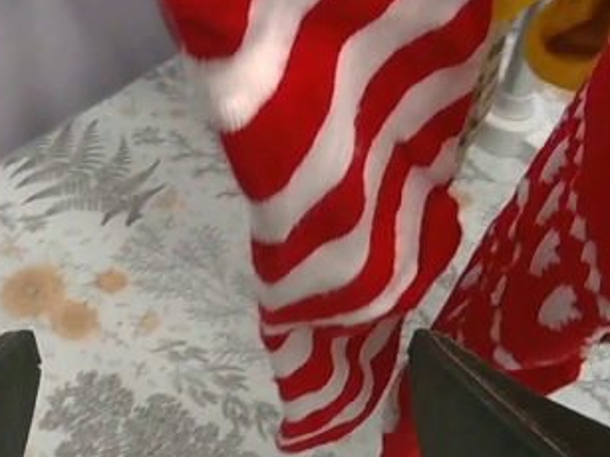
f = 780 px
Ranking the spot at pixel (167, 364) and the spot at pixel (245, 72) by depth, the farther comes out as the spot at pixel (167, 364).
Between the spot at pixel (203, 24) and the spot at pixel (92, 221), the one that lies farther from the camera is the spot at pixel (92, 221).
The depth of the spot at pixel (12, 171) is 59.9 cm.
